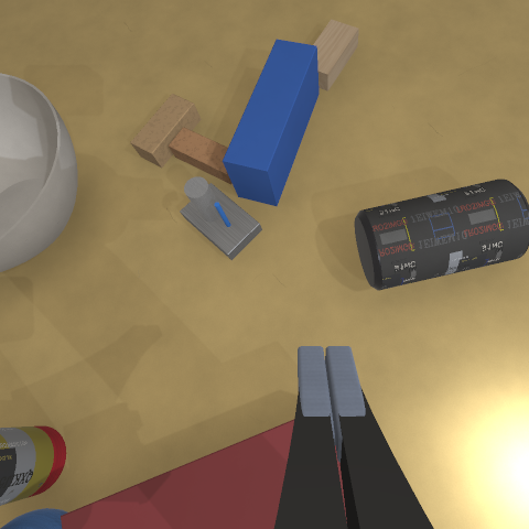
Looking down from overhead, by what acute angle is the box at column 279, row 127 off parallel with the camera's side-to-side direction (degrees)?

71

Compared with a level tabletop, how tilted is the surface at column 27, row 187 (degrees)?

0

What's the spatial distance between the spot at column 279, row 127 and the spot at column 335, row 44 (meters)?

0.150

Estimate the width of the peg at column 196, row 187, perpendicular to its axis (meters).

0.020

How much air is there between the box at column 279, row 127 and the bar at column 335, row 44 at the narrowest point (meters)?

0.008

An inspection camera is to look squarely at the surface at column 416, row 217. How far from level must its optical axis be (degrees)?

81

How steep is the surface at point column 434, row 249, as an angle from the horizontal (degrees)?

38

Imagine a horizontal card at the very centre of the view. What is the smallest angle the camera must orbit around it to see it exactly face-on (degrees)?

23

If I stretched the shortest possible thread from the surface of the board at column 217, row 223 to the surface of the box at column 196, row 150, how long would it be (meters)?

0.012

